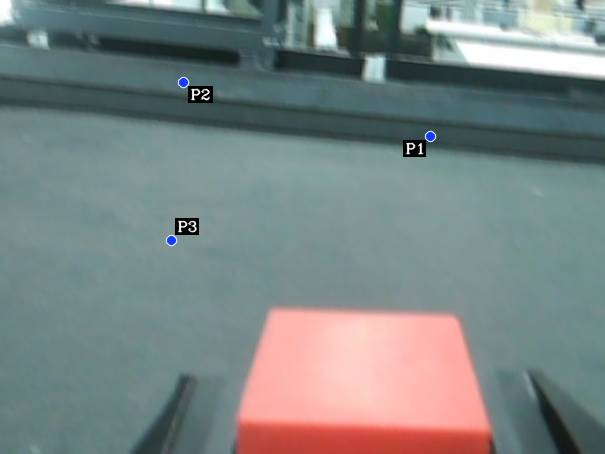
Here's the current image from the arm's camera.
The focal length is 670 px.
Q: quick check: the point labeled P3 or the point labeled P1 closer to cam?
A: The point labeled P3
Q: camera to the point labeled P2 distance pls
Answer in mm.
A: Approximately 1067 mm
